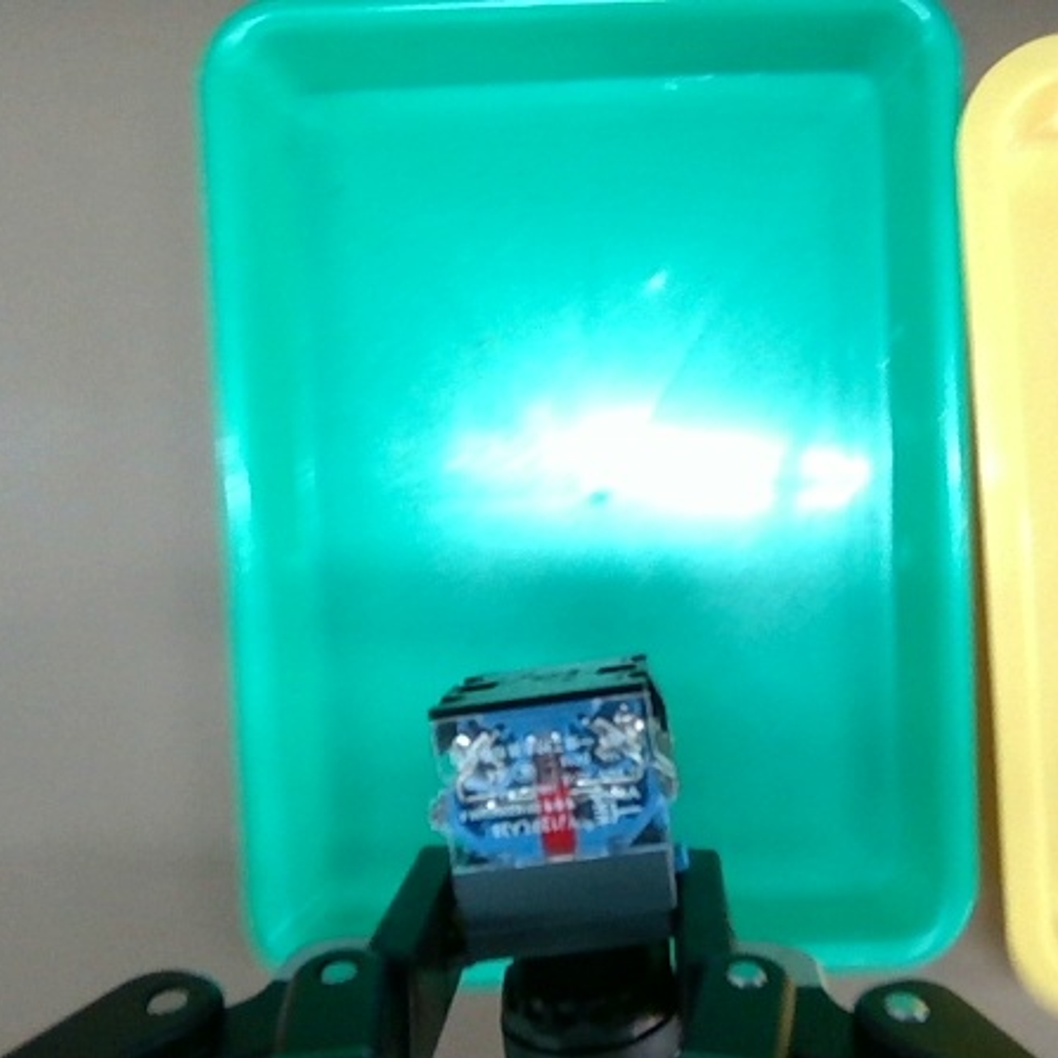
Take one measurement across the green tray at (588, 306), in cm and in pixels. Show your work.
True size: about 24.9 cm
Opposite edges: (224, 492), (969, 476)
Size in the image = sqrt((969 - 224)^2 + (492 - 476)^2) = 745 px
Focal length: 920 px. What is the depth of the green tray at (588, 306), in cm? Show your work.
Distance from the camera = focal length * true size / size in the image = 920 * 24.9 / 745 = 30.7 cm
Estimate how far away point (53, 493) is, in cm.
32.9
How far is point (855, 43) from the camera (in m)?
0.313
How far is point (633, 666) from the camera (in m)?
0.154
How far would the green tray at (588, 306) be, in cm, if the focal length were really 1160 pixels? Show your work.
Distance from the camera = focal length * true size / size in the image = 1160 * 24.9 / 745 = 38.8 cm
